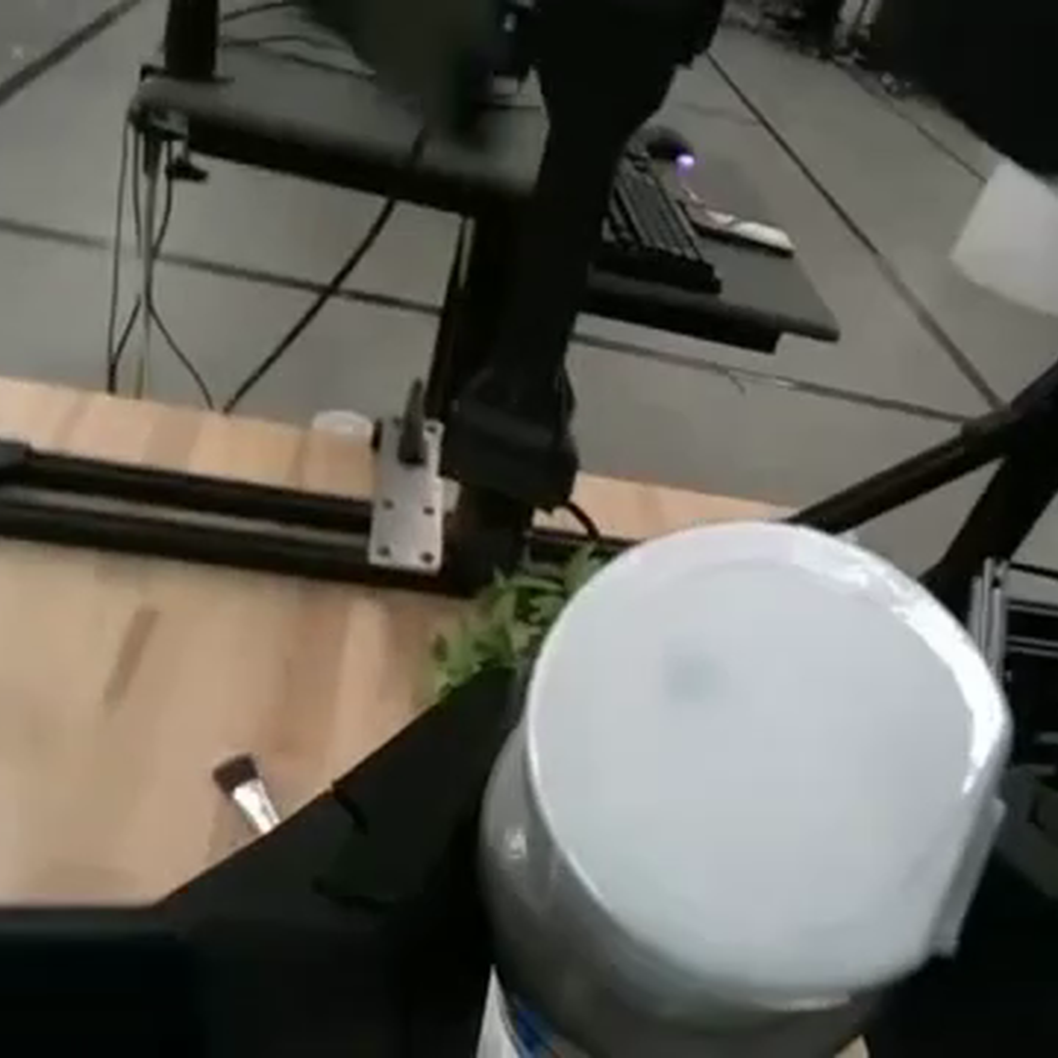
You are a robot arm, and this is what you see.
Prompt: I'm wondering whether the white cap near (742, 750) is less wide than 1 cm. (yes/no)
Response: No

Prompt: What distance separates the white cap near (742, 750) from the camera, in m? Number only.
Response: 0.067

